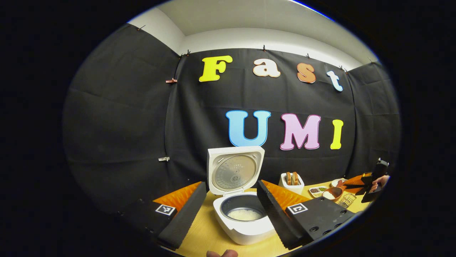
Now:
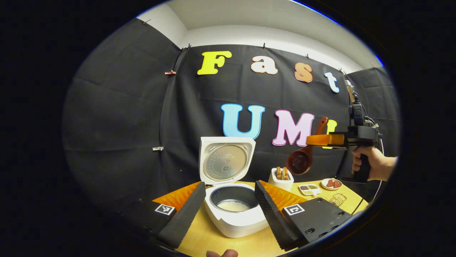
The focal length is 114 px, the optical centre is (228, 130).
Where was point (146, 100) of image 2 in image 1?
[148, 110]
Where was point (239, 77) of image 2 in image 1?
[242, 82]
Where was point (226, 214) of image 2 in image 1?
[237, 223]
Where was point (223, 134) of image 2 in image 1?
[230, 142]
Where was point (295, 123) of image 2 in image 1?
[302, 126]
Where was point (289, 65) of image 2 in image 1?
[291, 66]
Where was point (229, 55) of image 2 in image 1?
[230, 59]
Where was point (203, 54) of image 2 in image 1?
[204, 60]
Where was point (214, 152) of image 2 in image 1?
[223, 163]
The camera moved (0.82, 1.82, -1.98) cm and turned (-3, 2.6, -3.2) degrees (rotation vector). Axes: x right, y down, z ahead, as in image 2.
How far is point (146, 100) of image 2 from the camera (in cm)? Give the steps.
Match in image 1: (148, 110)
Lens distortion: too large to triangulate
Depth by eye: about 64.7 cm
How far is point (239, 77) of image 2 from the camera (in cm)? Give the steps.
Match in image 1: (242, 82)
Lens distortion: too large to triangulate
Depth by eye: about 82.0 cm
